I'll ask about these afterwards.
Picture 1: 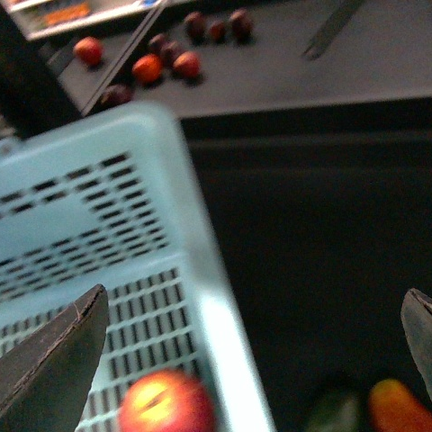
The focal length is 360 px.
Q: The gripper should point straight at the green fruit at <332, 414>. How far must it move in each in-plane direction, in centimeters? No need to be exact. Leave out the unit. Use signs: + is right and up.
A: [+12, -33]
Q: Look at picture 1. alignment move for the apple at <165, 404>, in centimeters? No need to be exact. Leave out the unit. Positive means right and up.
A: [-5, -18]
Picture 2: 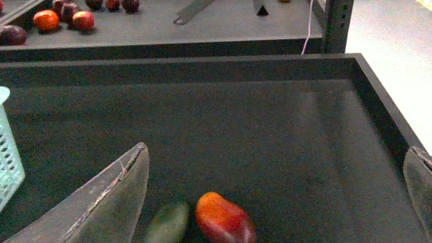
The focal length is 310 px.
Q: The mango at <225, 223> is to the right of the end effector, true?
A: No.
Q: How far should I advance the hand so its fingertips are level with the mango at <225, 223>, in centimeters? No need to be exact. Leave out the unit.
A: 22
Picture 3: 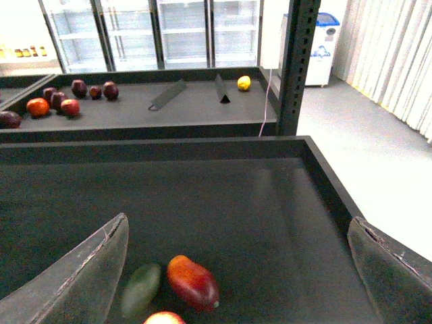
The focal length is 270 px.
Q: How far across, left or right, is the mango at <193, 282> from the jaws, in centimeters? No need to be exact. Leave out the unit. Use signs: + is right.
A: -5
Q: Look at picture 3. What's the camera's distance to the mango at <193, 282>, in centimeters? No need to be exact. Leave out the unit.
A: 46
